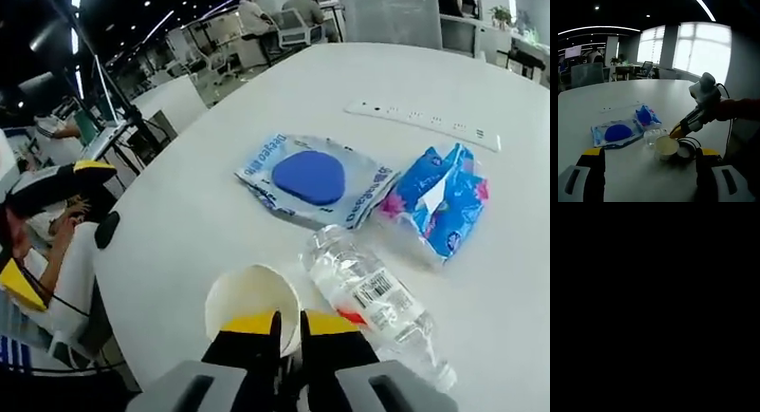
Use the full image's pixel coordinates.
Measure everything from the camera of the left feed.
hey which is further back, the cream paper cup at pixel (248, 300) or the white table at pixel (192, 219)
The white table

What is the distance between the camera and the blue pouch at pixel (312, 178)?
29.3 centimeters

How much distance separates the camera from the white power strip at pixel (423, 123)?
31.1 centimeters

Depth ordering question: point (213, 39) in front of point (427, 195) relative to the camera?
No

